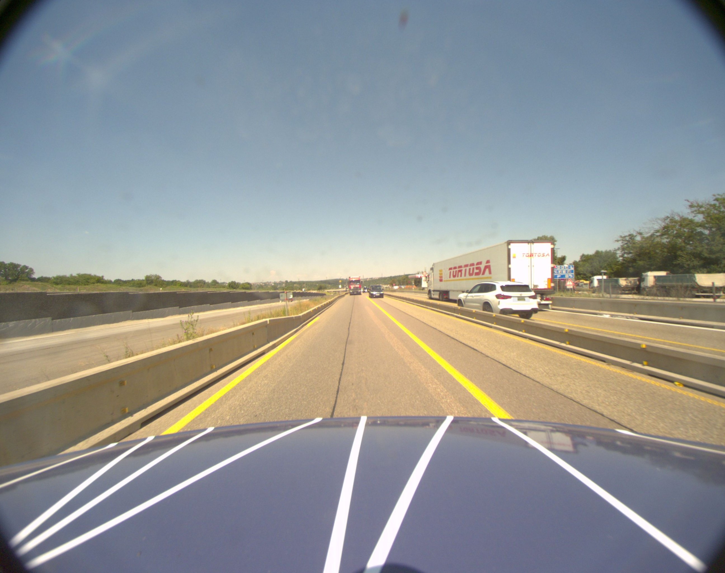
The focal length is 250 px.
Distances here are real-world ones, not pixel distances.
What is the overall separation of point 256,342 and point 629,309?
14.8m

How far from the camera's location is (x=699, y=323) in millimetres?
8691

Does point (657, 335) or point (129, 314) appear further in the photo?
point (129, 314)

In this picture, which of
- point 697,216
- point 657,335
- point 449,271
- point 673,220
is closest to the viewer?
point 657,335

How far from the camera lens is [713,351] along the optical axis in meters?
6.46

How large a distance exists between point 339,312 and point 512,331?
10871mm

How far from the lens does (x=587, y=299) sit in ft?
46.3

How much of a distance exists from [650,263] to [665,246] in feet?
22.0

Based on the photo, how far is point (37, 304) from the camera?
2797 centimetres

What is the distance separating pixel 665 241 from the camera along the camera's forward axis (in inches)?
1571

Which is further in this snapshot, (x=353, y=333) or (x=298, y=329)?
(x=298, y=329)

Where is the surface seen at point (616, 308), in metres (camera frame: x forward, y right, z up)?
(11.46, 11.38, -0.86)

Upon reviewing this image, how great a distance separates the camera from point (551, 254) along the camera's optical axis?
13447 millimetres

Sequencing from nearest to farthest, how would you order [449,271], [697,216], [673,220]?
[449,271] → [697,216] → [673,220]

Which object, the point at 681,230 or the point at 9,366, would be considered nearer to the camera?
the point at 9,366

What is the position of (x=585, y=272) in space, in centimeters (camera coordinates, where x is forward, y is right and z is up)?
(6971, 6063, 453)

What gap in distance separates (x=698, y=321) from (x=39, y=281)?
121173 millimetres

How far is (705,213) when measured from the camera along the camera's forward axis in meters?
35.4

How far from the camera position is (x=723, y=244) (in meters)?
34.9

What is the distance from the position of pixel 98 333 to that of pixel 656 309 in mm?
40429

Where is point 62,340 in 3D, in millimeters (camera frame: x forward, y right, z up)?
(21889, -25911, -4350)

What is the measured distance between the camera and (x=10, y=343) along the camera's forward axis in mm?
21554

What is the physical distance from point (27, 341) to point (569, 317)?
4134 centimetres
